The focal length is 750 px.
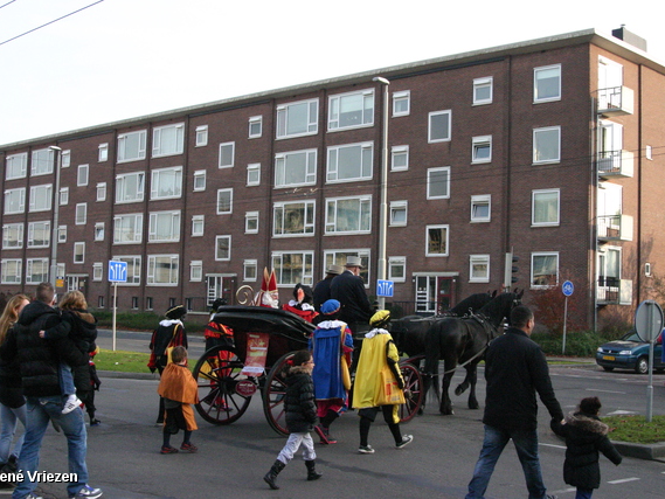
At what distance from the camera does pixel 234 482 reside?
751 centimetres

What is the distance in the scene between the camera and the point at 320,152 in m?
43.2

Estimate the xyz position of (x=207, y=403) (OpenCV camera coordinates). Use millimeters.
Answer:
(-1832, 2260, 10977)

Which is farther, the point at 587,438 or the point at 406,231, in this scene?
the point at 406,231

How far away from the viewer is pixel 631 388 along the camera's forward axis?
59.8 ft

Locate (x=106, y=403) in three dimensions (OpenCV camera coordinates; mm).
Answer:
(-3907, 2672, 12995)

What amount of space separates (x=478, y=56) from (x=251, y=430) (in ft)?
98.4

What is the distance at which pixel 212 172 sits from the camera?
48.3 m

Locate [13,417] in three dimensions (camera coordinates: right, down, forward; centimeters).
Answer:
(-315, 166, 742)

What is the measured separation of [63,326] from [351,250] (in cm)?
3514

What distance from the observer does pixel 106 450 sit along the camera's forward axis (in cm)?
897

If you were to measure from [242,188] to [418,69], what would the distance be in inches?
543

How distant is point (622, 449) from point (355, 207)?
32323 millimetres

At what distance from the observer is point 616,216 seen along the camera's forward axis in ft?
111

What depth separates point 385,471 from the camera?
813cm

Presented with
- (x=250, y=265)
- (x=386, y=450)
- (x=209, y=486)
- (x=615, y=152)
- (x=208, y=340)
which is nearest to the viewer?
(x=209, y=486)

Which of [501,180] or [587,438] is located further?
[501,180]

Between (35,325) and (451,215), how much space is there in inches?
1269

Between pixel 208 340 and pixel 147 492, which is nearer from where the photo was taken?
pixel 147 492

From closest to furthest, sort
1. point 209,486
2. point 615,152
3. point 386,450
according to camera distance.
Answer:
point 209,486 → point 386,450 → point 615,152

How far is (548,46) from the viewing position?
34.6 m

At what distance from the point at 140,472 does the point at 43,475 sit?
0.97 m

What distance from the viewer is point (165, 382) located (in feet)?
29.6
